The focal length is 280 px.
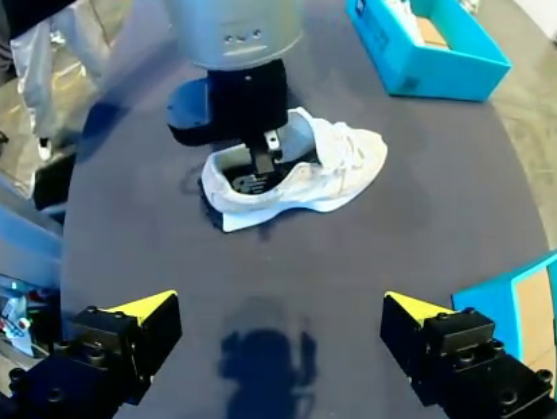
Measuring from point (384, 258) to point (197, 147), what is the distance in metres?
0.36

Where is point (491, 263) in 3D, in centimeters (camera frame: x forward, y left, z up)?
(41.0, -39.3, -10.6)

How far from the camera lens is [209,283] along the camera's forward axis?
0.39m

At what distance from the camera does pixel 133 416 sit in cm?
30.4

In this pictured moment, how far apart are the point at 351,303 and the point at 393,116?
1.192 ft

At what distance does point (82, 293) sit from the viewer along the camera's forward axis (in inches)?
14.40

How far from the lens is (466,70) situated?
0.45 metres

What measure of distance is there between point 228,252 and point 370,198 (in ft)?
0.79

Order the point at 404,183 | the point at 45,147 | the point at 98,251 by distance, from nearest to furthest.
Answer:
the point at 98,251 → the point at 404,183 → the point at 45,147

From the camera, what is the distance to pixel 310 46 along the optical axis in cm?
57.0

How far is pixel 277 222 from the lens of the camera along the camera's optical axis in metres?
0.42

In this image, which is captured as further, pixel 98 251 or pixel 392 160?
pixel 392 160

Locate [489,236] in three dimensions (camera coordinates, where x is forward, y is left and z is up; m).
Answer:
(0.427, -0.397, -0.057)

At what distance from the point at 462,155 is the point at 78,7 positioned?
139.5 cm

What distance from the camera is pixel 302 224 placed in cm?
42.5

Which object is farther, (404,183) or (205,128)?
(404,183)

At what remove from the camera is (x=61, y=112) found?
1.42m
